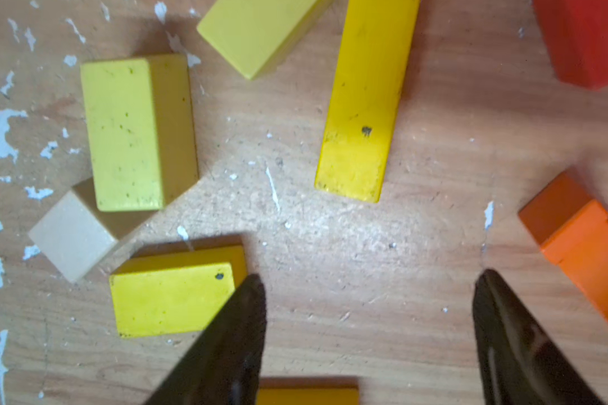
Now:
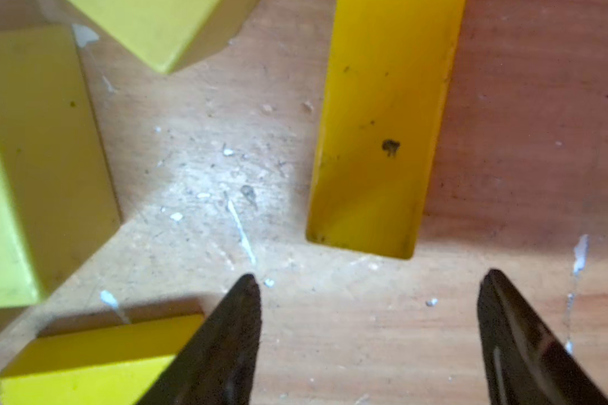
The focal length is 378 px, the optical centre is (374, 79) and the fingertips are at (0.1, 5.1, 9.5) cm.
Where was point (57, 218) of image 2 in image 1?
[173, 163]
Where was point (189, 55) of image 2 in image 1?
[261, 72]
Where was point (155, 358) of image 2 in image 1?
[214, 265]
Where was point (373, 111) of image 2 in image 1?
[357, 109]
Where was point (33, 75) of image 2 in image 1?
[170, 80]
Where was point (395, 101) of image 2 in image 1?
[369, 104]
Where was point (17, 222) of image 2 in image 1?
[158, 158]
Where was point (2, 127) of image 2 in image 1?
[157, 105]
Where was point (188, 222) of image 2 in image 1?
[240, 180]
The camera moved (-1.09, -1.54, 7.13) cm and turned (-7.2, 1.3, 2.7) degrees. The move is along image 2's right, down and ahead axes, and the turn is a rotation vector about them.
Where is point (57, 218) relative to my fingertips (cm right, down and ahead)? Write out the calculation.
Match in image 1: (173, 163)
Lens distortion: small
Corrected for the turn = (173, 163) rotated by (7.2, -1.3, -2.7) degrees = (169, 124)
Shift in x = 169 − 57 = 112 px
Pixels from centre = 169 − 374 = -205 px
Depth = (focal length × move right − pixels from centre × move ahead) ÷ shift = (378 × (-1.09) − (-205) × 7.13) ÷ 112 = (-412.02 − (-1461.65)) ÷ 112 = 1049.63 ÷ 112 = 9.4 cm
Right of the camera ≈ -7.9 cm
Down from the camera ≈ 3.2 cm
Offset = (right, down, depth) − fingertips = (-7.9, 3.2, 9.4) − (0.1, 5.1, 9.5) = (-8.0, -1.9, -0.1) cm
Between the fingers? no
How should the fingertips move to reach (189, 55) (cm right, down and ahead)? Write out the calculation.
Match in image 1: (261, 72)
Lens distortion: small
Corrected for the turn = (261, 72) rotated by (7.2, -1.3, -2.7) degrees = (249, 30)
Shift in x = 249 − 189 = 60 px
Pixels from centre = 249 − 374 = -125 px
Depth = (focal length × move right − pixels from centre × move ahead) ÷ shift = (378 × (-1.09) − (-125) × 7.13) ÷ 60 = (-412.02 − (-891.25)) ÷ 60 = 479.23 ÷ 60 = 8.0 cm
Right of the camera = (x − centre x) × depth ÷ focal length = (189 − 374) × 8.0 ÷ 378 = -3.9 cm
Down from the camera = (y − centre y) × depth ÷ focal length = (55 − 79) × 8.0 ÷ 378 = -0.5 cm
Offset = (right, down, depth) − fingertips = (-3.9, -0.5, 8.0) − (0.1, 5.1, 9.5) = (-4.0, -5.6, -1.5) cm
Between the fingers? no
